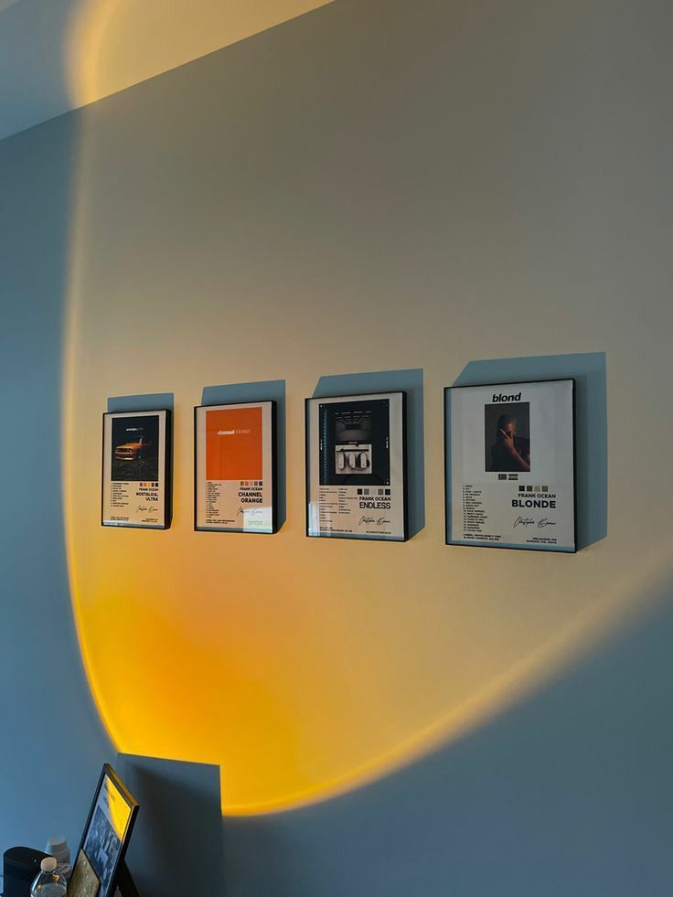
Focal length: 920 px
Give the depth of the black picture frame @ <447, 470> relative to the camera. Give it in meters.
1.64 m

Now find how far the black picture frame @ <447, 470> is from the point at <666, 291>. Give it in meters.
0.47 m

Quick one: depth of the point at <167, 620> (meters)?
1.98 m

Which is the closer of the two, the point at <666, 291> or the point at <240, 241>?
the point at <666, 291>

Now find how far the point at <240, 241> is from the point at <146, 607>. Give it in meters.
0.82 m

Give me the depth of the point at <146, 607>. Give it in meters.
2.02 m

